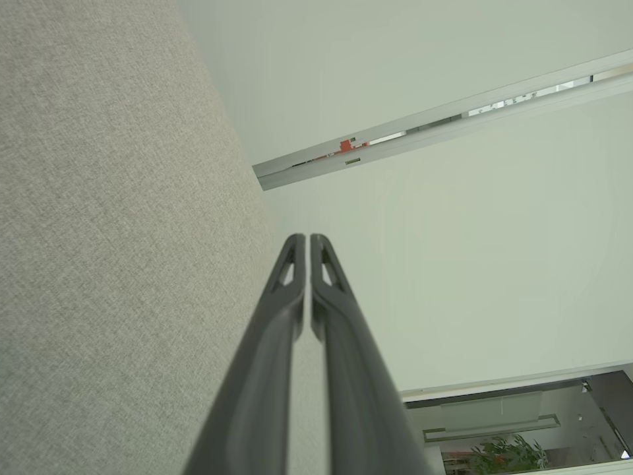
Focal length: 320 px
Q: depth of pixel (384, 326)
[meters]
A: The depth is 1.060 meters.
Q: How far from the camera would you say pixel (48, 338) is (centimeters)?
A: It's about 14.3 centimeters away.
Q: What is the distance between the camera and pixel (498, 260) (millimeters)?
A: That's 895 millimeters.
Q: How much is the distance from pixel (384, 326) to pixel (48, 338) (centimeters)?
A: Looks like 100.9 centimeters.
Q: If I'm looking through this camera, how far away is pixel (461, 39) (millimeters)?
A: Depth: 614 millimeters.
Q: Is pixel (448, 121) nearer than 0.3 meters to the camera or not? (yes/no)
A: no
